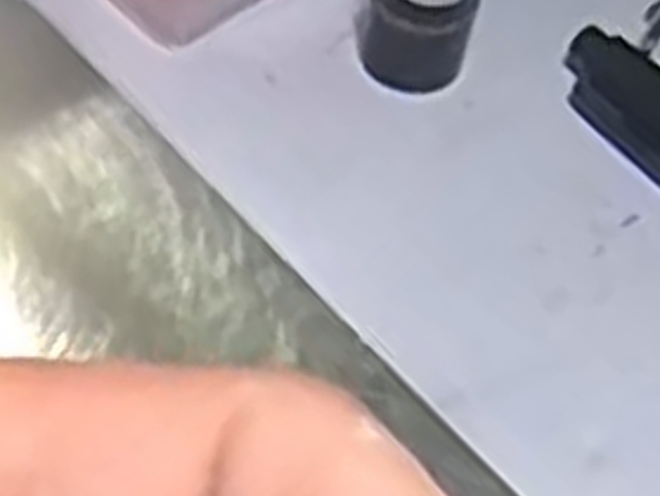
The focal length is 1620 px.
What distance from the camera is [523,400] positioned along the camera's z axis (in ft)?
0.829

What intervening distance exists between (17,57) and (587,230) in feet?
0.343

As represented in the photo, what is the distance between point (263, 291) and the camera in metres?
0.256

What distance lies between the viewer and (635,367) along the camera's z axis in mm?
259

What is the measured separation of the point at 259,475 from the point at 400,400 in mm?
136

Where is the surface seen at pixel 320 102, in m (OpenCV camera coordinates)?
(-0.002, -0.026, 0.288)

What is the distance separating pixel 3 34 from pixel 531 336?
109mm

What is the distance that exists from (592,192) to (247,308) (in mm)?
67

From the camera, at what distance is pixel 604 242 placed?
0.898 feet

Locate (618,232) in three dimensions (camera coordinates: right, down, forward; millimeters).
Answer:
(48, -3, 275)

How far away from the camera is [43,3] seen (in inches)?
11.55

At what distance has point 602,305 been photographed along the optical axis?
0.872 ft

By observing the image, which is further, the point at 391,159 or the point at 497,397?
the point at 391,159

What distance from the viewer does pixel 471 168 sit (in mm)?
282

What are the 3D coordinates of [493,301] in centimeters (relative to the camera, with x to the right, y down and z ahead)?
(2.6, 0.8, 26.4)

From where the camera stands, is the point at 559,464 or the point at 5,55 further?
the point at 5,55

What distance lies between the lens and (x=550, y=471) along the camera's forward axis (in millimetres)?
246

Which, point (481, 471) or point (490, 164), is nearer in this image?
point (481, 471)

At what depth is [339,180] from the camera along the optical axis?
0.912ft

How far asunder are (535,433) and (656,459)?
18 millimetres
